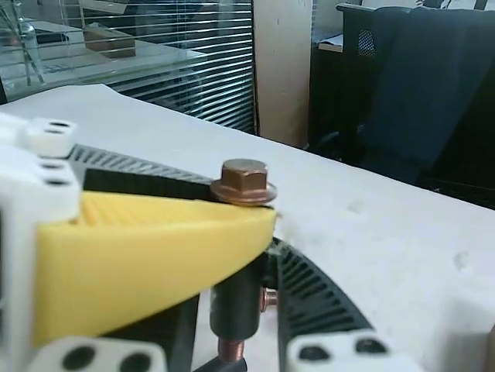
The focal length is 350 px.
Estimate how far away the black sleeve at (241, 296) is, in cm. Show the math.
Physical span ≈ 1.8 cm
Edges: (211, 293), (259, 299)
Span in pixels = √((259 - 211)² + (299 - 293)²) = 48 px
Distance from the camera = focal length × physical span / span in pixels = 350 × 1.8 / 48 = 13.1 cm
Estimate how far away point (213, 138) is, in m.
0.544
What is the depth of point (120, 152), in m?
0.483
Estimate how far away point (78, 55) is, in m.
0.915
